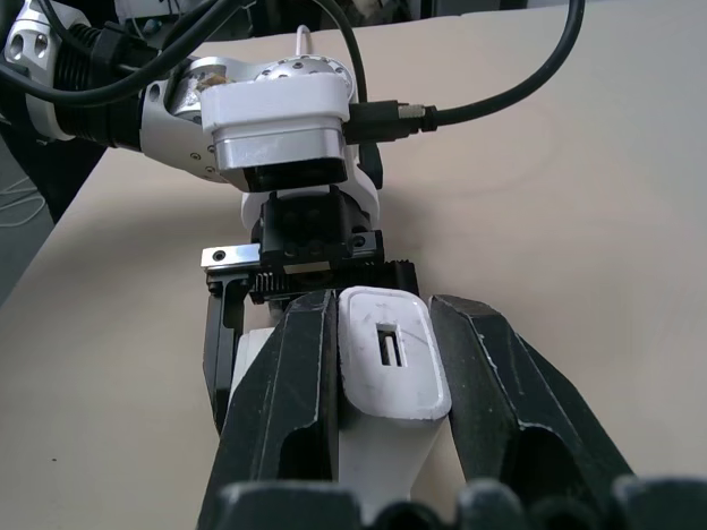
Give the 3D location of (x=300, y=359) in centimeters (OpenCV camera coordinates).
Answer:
(-0.8, 1.4, 6.9)

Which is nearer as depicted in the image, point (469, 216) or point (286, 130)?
point (286, 130)

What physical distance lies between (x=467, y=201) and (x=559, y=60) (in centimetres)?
12.4

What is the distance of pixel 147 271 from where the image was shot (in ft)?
0.860

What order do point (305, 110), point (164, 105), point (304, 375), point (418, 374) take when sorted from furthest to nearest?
point (164, 105) > point (305, 110) > point (418, 374) > point (304, 375)

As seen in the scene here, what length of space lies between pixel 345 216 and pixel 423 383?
108mm

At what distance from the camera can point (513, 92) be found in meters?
0.176

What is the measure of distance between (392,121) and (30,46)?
0.187 meters

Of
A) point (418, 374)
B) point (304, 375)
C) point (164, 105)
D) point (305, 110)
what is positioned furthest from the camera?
point (164, 105)

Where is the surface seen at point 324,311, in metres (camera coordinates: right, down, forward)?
(-0.005, 0.009, 0.084)

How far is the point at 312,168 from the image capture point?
0.510 feet

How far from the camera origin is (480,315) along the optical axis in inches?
3.16

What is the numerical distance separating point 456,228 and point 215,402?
0.171 meters

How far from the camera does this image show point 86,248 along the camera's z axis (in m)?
0.283

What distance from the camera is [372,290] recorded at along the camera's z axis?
10.9cm

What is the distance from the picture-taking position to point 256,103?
14.1 centimetres

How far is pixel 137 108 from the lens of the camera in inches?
9.17

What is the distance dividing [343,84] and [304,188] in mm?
53

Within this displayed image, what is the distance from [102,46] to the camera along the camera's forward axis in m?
0.220

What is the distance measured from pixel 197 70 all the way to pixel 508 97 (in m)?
0.164

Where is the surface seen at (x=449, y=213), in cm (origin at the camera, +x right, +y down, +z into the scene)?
(6.0, -3.2, 28.1)

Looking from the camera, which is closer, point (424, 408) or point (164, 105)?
point (424, 408)

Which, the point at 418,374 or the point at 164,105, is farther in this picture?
the point at 164,105
